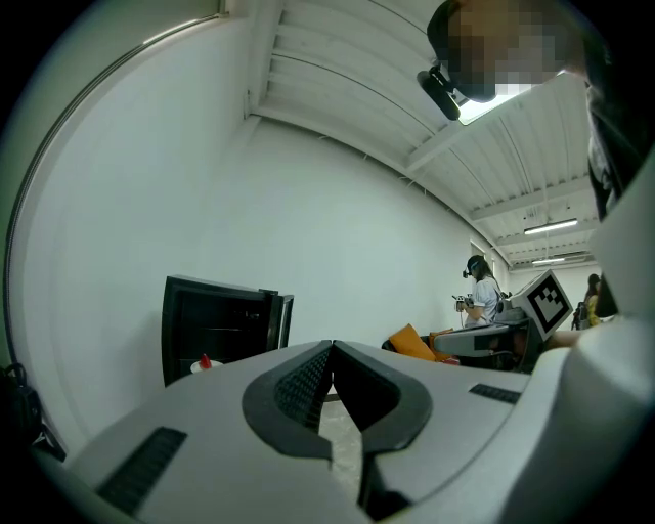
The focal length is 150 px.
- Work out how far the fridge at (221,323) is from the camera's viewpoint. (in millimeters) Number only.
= 567
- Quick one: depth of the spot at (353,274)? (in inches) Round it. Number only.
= 56
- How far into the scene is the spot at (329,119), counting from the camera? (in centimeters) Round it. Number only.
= 138
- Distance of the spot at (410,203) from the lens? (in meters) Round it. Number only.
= 1.85
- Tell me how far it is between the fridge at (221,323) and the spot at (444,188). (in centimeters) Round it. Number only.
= 308
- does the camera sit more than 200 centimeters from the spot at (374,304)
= no
